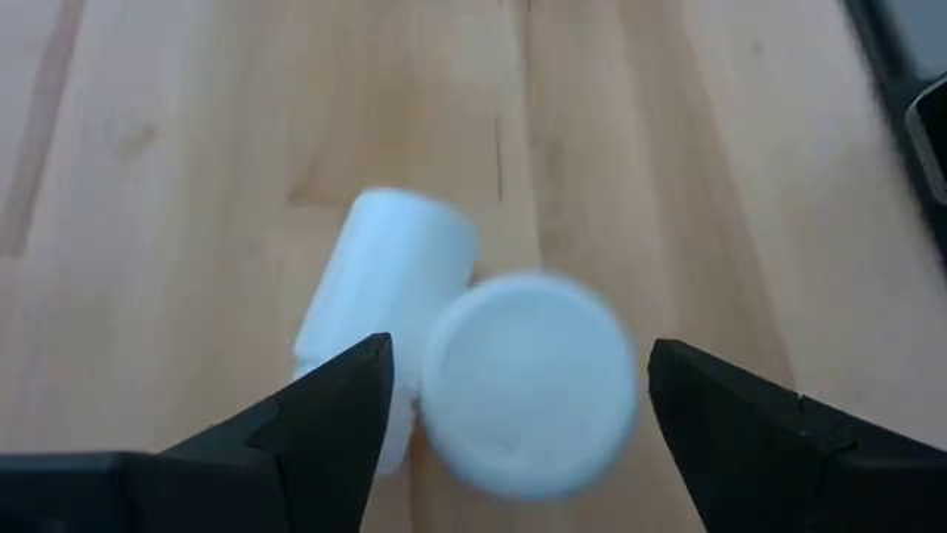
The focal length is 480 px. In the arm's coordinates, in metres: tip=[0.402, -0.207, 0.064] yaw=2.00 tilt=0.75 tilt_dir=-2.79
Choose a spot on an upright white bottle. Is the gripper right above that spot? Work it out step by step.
Upright white bottle: at (531, 384)
Where the gripper would land: (521, 355)
Offset right in the image ≈ -0.003 m
Offset up in the image ≈ -0.011 m
Image right, in the arm's axes = (cos(yaw), sin(yaw)) = (cos(2.00), sin(2.00)) = (-0.416, 0.909)
Image up, in the arm's axes = (-sin(yaw), cos(yaw)) = (-0.909, -0.416)
Move = offset right · image right + offset up · image up = -0.003 · (-0.416, 0.909) + (-0.011) · (-0.909, -0.416) = (0.011, 0.002) m
New position = tip + move = (0.402, -0.207) + (0.011, 0.002) = (0.413, -0.205) m
Length of the move = √(0.011² + 0.002²) = 0.011 m
Lined up (within 0.02 m)? 0.011 < 0.02, so yes
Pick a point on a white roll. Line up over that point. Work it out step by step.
White roll: at (382, 302)
Where the gripper would land: (521, 355)
Offset right in the image ≈ -0.034 m
Offset up in the image ≈ 0.014 m
Image right, in the arm's axes = (cos(yaw), sin(yaw)) = (cos(2.00), sin(2.00)) = (-0.416, 0.909)
Image up, in the arm's axes = (-sin(yaw), cos(yaw)) = (-0.909, -0.416)
Move = offset right · image right + offset up · image up = -0.034 · (-0.416, 0.909) + 0.014 · (-0.909, -0.416) = (0.001, -0.037) m
New position = tip + move = (0.402, -0.207) + (0.001, -0.037) = (0.403, -0.244) m
Length of the move = √(0.001² + (-0.037)²) = 0.037 m
Lined up to begin with (within 0.02 m)? 0.037 ≥ 0.02, so no
